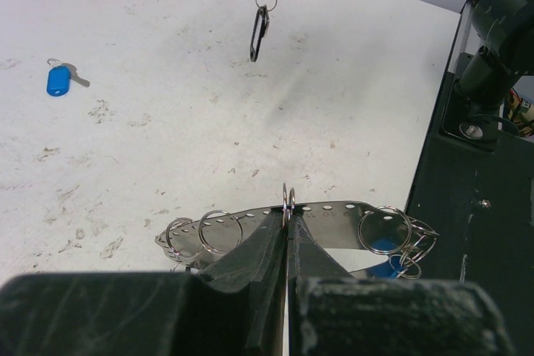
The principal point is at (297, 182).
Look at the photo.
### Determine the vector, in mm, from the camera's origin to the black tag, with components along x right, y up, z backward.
-56, 242, -489

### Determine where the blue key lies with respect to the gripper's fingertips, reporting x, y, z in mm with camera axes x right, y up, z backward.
-275, 130, -221

